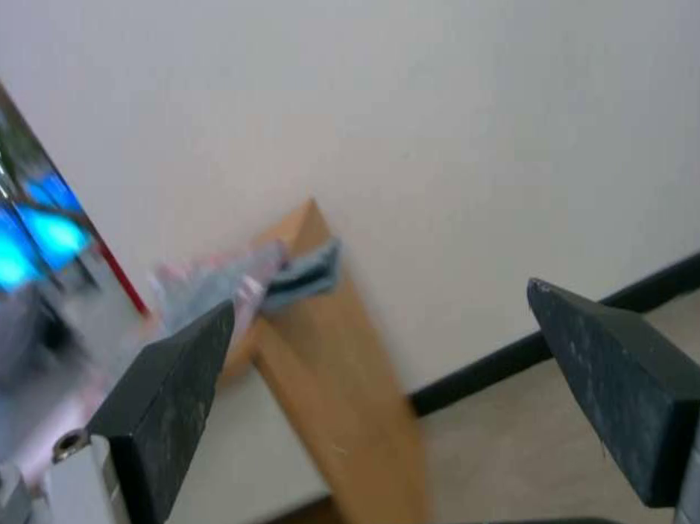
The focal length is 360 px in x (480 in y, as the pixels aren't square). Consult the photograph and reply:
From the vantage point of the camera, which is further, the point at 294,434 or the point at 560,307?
the point at 294,434

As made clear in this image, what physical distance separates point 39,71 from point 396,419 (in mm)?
769

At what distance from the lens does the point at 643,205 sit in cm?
62.7

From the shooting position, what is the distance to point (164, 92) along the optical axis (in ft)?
2.058

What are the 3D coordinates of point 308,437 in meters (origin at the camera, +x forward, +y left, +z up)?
(0.374, 0.043, -0.135)

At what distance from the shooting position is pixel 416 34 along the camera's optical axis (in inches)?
22.59

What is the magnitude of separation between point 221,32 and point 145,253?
358 mm

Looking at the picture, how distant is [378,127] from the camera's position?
24.43 inches

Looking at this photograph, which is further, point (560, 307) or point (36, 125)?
point (36, 125)

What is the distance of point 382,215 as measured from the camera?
667 millimetres

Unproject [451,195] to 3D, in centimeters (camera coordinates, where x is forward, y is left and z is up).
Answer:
(64.6, -18.0, 8.9)

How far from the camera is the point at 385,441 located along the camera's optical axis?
1.842 ft

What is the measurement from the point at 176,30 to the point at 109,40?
0.117 meters

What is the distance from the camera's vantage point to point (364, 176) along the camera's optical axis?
647 millimetres

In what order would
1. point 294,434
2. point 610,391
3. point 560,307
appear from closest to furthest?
point 610,391 < point 560,307 < point 294,434

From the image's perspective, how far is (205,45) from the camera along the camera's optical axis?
60.0cm

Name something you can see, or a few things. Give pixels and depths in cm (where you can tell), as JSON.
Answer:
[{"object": "table", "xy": [331, 352], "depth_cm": 48.7}, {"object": "bag", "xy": [212, 280]}]

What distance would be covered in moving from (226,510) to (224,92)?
1.582 feet
